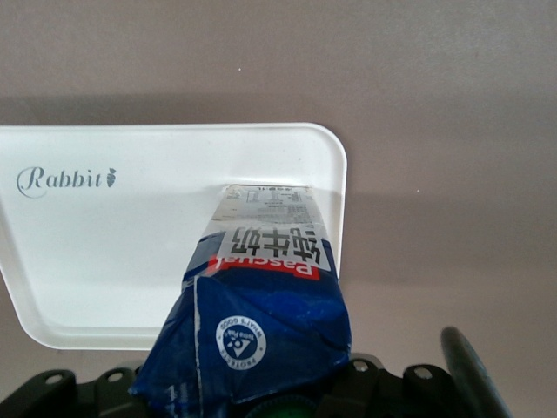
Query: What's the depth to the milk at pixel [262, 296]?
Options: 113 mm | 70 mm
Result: 113 mm
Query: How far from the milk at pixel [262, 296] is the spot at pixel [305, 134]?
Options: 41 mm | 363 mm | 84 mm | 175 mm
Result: 175 mm
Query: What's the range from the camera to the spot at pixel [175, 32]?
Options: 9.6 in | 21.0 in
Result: 9.6 in
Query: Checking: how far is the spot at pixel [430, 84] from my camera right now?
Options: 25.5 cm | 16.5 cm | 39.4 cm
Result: 25.5 cm
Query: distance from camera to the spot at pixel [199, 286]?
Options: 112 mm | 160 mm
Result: 112 mm
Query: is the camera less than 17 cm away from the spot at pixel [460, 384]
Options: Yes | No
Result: Yes
